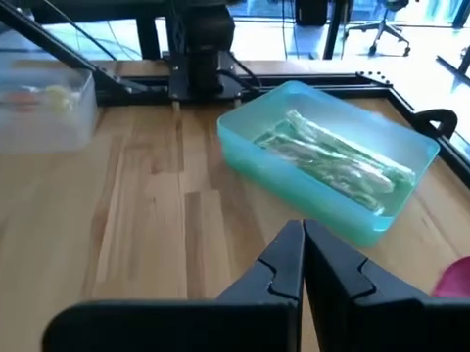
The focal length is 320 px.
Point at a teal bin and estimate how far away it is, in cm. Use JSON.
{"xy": [358, 125], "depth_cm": 49.3}
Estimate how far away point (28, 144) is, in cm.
42.1
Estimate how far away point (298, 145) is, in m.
0.464
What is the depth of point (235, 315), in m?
0.035
